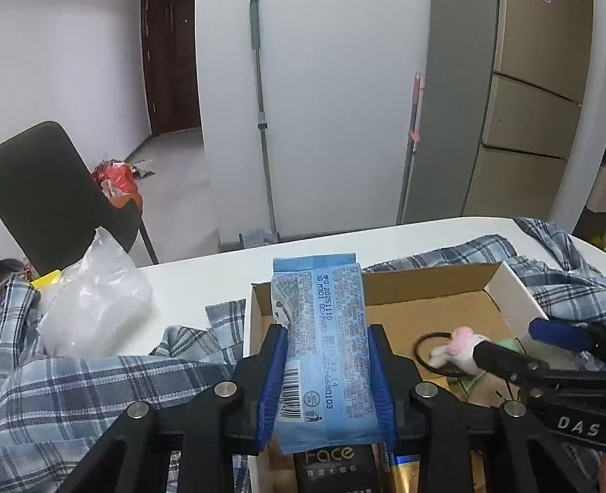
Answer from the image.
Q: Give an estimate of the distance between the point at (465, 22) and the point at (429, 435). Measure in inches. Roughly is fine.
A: 46
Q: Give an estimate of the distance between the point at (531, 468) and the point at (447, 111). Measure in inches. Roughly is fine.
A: 48
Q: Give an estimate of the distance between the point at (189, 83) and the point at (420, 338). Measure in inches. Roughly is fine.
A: 154
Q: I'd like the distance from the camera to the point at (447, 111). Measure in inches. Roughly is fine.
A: 38
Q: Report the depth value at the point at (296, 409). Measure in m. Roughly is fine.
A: 0.10
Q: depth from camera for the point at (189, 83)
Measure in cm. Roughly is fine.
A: 315
